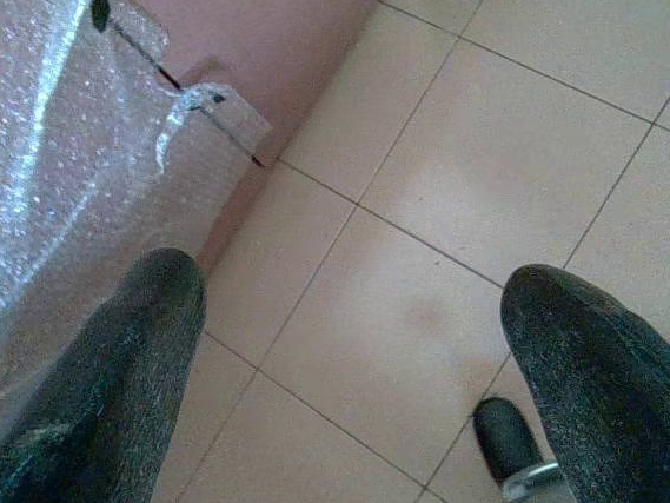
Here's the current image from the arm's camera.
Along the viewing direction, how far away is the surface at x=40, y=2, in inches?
approx. 9.4in
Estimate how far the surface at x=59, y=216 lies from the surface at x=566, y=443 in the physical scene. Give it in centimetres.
approx. 36.1cm
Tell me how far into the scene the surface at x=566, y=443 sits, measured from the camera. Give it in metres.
approx. 0.081m
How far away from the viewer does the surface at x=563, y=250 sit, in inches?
approx. 25.4in
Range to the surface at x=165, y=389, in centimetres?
approx. 7.8cm
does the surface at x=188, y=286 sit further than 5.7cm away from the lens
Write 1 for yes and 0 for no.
1
